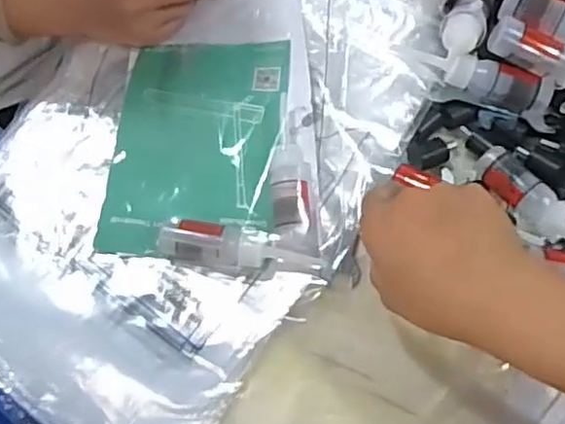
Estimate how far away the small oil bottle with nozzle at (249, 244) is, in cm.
42.3
